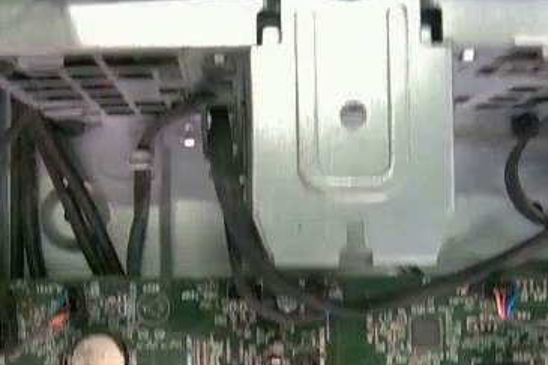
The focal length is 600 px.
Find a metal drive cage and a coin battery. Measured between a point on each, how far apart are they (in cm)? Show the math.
Metal drive cage: pixel (350, 89), depth: about 14.2 cm
Coin battery: pixel (96, 361), depth: about 21.9 cm
Gap in the image plane: about 11.1 cm
Depth gap = 21.9 - 14.2 = 7.7 cm
Distance = sqrt(gap in the image plane^2 + depth gap^2) = sqrt(11.1^2 + 7.7^2) = 13.5 cm
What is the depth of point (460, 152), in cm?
23.6
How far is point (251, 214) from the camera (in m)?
0.144
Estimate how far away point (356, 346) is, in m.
0.223
